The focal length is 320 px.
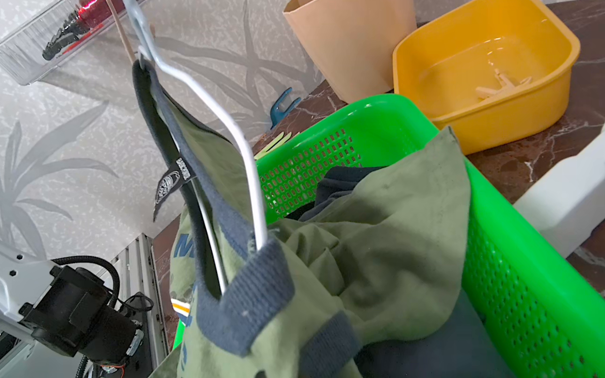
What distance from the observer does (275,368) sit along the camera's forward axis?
3.12 inches

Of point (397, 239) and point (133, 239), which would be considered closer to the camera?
point (397, 239)

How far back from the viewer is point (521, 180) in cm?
31.9

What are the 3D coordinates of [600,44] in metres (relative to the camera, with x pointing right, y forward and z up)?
(0.333, 0.389, 0.150)

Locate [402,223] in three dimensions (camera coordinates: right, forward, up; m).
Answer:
(0.068, 0.224, -0.023)

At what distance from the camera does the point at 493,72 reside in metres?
0.441

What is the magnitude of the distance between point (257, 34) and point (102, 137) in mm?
390

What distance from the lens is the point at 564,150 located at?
318 millimetres

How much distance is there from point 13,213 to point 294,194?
58.5cm

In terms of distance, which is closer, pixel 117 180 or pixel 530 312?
pixel 530 312

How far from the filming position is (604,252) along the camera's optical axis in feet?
0.805

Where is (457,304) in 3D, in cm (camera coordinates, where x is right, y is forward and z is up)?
(9.0, 19.1, -6.4)

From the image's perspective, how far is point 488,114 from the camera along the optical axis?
0.323 metres

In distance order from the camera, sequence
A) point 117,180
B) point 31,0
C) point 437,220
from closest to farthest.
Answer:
1. point 437,220
2. point 31,0
3. point 117,180

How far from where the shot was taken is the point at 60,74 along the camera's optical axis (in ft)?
1.858

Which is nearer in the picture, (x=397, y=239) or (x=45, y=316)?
(x=397, y=239)

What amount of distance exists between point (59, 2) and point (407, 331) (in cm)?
60.2

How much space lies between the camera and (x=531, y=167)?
1.060ft

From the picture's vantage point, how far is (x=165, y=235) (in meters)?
0.642

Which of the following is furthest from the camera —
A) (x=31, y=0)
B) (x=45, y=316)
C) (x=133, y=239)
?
(x=133, y=239)

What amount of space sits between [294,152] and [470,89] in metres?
0.249

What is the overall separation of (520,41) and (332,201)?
0.338 m

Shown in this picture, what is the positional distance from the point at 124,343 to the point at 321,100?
1.774ft
